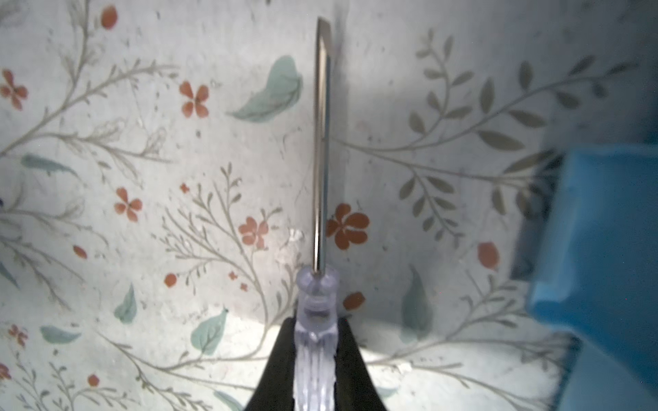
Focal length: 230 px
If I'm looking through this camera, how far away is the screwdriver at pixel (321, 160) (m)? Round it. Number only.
0.08
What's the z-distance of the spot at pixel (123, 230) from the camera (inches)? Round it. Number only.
4
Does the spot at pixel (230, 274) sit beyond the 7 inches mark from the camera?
No.
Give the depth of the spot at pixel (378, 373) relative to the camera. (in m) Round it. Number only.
0.10
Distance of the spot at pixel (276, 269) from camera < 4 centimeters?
No.
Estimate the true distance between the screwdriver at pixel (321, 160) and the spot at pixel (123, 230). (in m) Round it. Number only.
0.10
